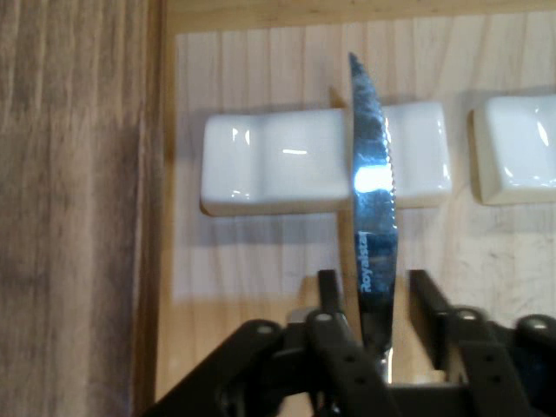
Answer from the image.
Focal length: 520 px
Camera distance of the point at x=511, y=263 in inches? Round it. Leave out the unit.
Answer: 9
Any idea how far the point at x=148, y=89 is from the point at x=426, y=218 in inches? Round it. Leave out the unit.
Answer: 6
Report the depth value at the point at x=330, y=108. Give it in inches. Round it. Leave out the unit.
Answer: 10
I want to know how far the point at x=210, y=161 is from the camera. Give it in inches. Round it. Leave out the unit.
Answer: 9
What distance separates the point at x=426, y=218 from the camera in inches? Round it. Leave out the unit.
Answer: 9
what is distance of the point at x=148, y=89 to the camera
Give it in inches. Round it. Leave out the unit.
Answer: 6
